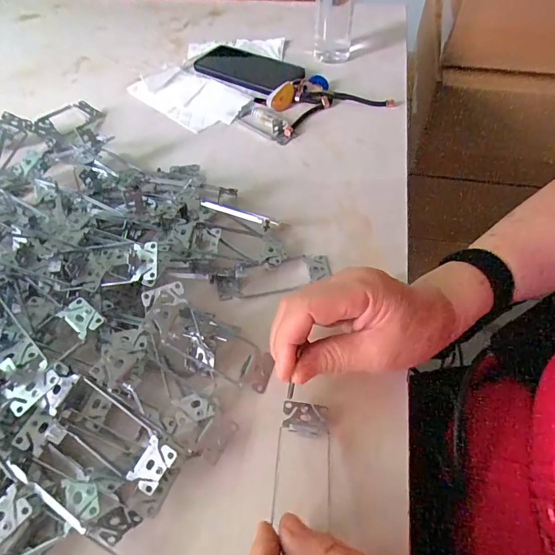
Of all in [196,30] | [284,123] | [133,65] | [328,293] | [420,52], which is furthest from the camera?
[420,52]

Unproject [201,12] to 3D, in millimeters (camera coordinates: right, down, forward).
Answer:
(-142, -492, 710)

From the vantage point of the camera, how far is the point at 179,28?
68.4 centimetres

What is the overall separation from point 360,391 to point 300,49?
1.795 ft

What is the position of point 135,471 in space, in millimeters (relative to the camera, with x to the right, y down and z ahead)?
(-93, 127, 250)

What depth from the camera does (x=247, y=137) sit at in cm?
48.7

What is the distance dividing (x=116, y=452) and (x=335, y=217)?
0.951 feet

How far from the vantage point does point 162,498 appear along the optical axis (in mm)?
260

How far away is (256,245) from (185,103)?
293 millimetres

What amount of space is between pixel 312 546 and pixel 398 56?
64.2 centimetres

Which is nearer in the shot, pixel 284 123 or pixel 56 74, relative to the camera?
pixel 284 123

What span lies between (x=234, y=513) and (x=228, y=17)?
751 millimetres

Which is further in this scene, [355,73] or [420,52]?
[420,52]

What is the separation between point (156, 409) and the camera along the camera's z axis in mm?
292

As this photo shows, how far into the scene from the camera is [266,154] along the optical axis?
0.47m

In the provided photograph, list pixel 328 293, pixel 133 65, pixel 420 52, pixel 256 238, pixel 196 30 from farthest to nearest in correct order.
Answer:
pixel 420 52, pixel 196 30, pixel 133 65, pixel 256 238, pixel 328 293

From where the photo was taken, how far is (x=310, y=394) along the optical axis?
28.9cm

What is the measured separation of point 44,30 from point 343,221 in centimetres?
69.4

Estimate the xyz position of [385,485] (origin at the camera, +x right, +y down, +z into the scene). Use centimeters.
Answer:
(7.6, 14.6, 26.8)

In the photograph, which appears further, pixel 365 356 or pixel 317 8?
pixel 317 8

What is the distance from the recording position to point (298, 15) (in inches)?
25.45

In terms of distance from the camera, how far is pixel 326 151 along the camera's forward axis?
18.24 inches

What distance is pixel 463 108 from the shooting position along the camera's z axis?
0.71m
